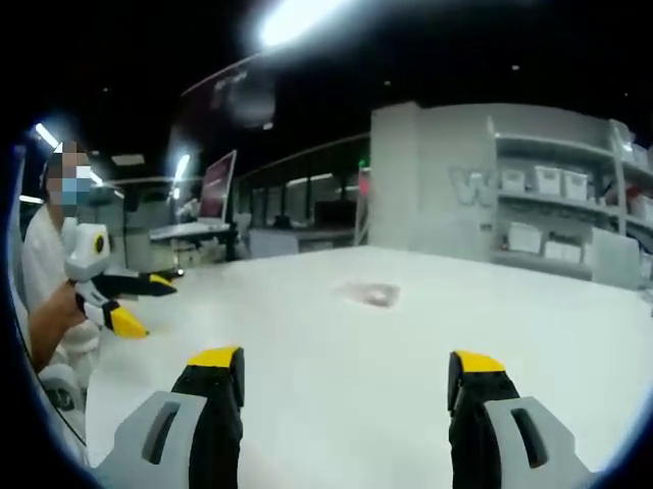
In this picture, how far from the camera is the surface at (404, 110)?
=> The surface at (404, 110) appears at a camera distance of 2616 mm.
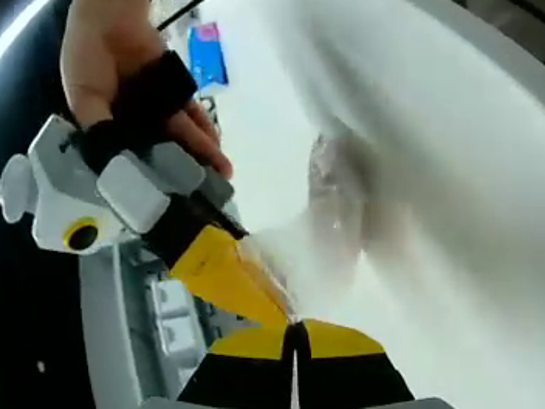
In this picture, how far from the camera is the surface at (236, 357)?
=> The surface at (236, 357) appears at a camera distance of 85 mm.
